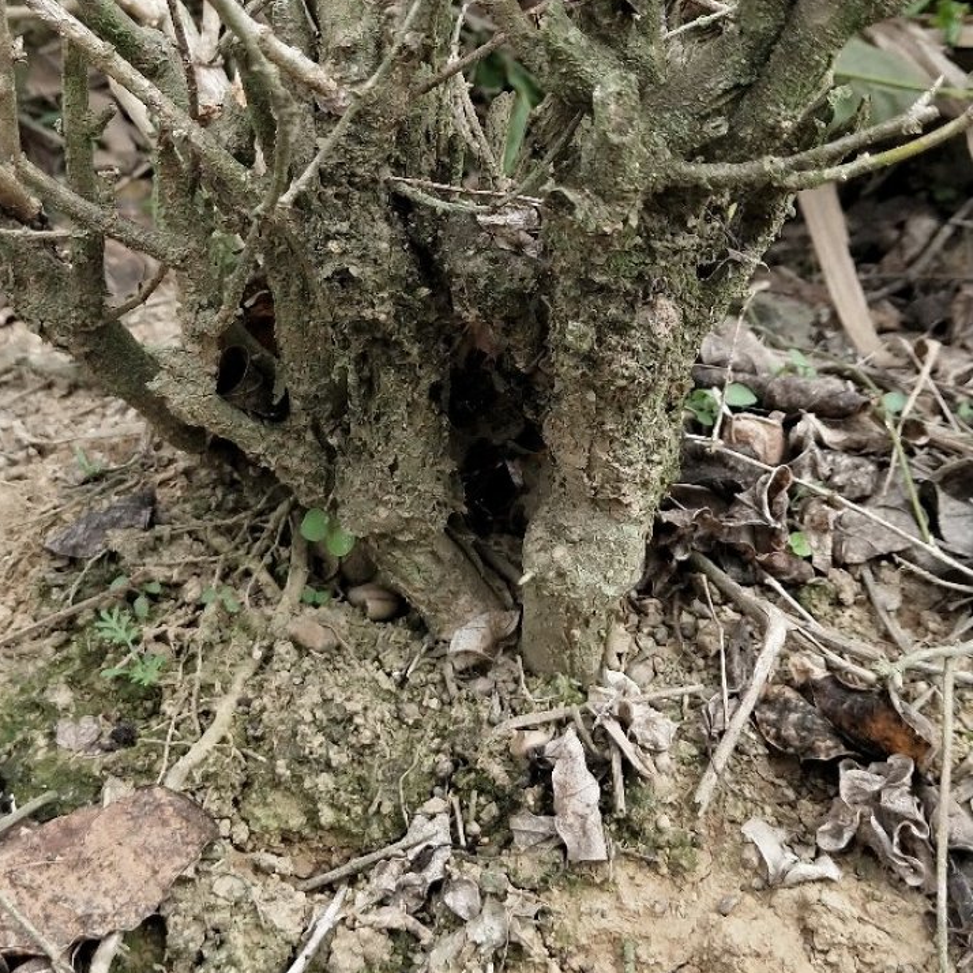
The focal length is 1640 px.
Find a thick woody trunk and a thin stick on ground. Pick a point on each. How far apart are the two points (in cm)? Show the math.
Thick woody trunk: at (616, 419), depth ≈ 42.1 cm
Thin stick on ground: at (943, 868), depth ≈ 43.1 cm
Gap across the image ≈ 14.7 cm
Depth gap = 43.1 - 42.1 = 1.0 cm
Distance = √(gap across the image² + depth gap²) = √(14.7² + 1.0²) = 14.7 cm
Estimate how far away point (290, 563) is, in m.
0.500
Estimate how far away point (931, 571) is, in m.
0.514
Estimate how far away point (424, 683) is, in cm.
47.7
